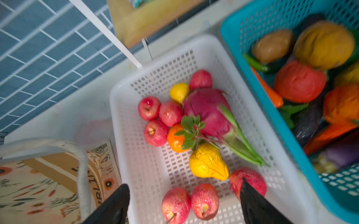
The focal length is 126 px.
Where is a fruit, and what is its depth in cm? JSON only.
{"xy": [204, 200], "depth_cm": 23.5}
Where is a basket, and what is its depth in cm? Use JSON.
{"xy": [153, 170], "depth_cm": 29.6}
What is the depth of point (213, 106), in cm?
23.0
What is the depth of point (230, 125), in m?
0.23
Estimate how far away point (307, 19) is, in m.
0.29
